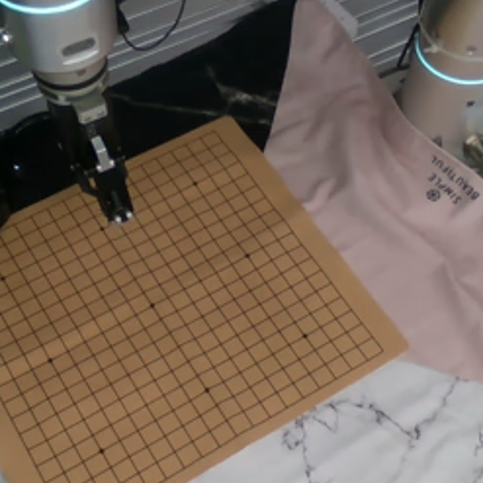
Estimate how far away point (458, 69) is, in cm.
109.0
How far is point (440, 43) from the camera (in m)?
1.07
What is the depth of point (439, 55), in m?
1.09
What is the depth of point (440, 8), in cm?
104.2
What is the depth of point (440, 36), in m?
1.07
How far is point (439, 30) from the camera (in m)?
1.06
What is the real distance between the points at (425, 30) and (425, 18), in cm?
1.4
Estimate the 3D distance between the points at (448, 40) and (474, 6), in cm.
6.1
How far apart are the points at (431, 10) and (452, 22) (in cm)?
3.7
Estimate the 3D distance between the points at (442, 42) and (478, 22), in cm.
5.7
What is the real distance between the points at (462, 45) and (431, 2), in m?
0.06
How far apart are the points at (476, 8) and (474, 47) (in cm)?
5.8
